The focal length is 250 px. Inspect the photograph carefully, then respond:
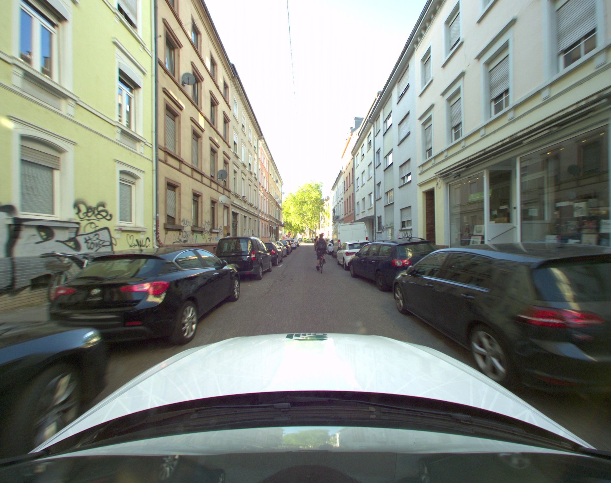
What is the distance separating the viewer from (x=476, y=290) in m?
2.95

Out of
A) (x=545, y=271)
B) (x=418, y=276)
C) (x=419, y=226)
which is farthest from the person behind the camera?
(x=419, y=226)

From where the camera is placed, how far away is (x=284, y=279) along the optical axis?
376 inches

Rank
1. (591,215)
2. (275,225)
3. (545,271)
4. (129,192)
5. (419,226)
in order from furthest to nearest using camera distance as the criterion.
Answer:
1. (275,225)
2. (419,226)
3. (129,192)
4. (591,215)
5. (545,271)

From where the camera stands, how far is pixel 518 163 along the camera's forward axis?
7090 mm

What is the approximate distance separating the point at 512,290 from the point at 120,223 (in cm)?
1000

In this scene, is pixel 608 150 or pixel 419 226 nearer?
pixel 608 150

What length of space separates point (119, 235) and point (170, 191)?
13.3 ft

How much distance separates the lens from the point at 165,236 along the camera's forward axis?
10636 millimetres

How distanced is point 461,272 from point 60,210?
873 cm

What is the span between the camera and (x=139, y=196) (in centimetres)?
896

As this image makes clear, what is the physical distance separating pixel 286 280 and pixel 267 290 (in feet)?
5.84

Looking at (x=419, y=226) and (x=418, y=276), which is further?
(x=419, y=226)

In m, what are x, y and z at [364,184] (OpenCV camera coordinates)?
(5.92, -5.62, 25.18)

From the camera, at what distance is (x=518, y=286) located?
8.24 ft

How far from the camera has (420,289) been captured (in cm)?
431

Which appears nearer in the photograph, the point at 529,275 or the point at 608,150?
the point at 529,275

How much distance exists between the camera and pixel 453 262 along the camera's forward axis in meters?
3.53

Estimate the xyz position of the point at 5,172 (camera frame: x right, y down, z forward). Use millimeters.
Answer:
(-6016, -1366, 4943)

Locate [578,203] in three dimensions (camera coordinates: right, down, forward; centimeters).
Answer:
(667, -91, 620)

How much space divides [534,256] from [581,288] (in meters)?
0.41

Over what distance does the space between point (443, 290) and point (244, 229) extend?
2193cm

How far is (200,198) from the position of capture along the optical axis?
560 inches
